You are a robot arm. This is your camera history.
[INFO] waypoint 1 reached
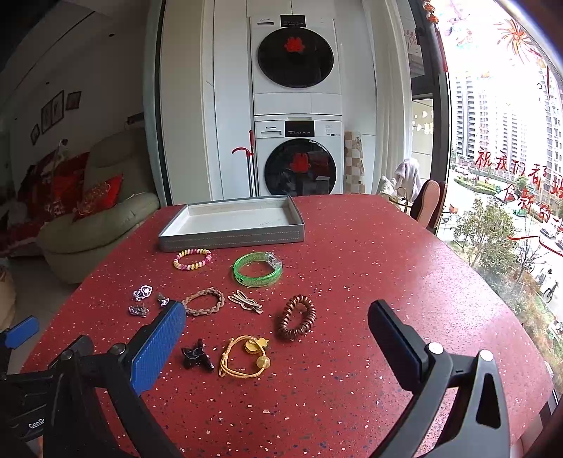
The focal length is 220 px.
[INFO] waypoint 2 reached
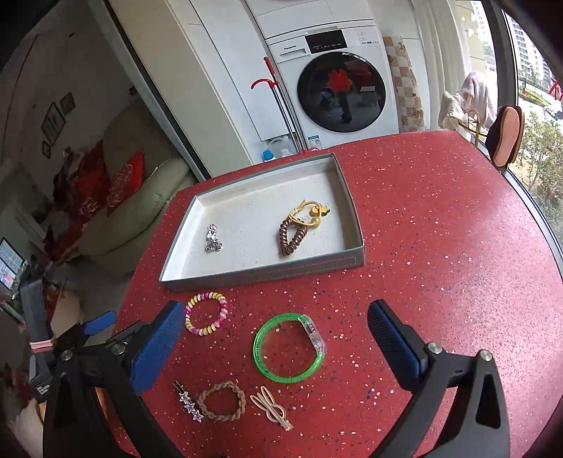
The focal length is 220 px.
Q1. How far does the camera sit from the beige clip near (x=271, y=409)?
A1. 16.7 cm

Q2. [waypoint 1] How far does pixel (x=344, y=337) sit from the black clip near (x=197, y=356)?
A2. 15.9 cm

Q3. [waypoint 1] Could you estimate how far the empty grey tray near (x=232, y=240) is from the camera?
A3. 40.4 cm

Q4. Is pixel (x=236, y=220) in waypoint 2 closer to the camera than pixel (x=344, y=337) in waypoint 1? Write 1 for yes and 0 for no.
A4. 0

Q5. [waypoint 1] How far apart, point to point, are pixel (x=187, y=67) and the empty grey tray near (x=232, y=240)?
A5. 113.6 cm

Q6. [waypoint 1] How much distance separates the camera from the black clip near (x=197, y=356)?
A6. 18.6 cm

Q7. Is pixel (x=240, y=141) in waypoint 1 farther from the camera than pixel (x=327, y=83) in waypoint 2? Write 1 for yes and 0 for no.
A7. 1

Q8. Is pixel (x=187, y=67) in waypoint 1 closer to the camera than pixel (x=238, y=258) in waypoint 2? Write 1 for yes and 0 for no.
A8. 0

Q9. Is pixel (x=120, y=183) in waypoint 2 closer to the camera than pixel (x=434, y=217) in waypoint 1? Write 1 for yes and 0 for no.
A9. 0

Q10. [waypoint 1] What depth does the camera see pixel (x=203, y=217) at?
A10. 56.1 cm

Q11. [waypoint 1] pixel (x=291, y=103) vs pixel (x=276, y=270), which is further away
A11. pixel (x=291, y=103)

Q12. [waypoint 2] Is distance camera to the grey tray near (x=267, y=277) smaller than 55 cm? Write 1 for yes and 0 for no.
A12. 1

